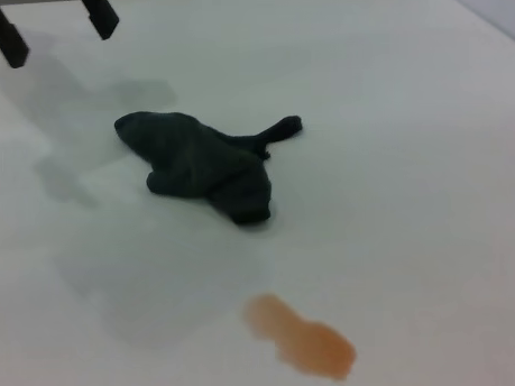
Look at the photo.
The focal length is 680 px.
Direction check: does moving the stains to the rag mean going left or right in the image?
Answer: Left
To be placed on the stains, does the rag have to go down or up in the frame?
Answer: Down
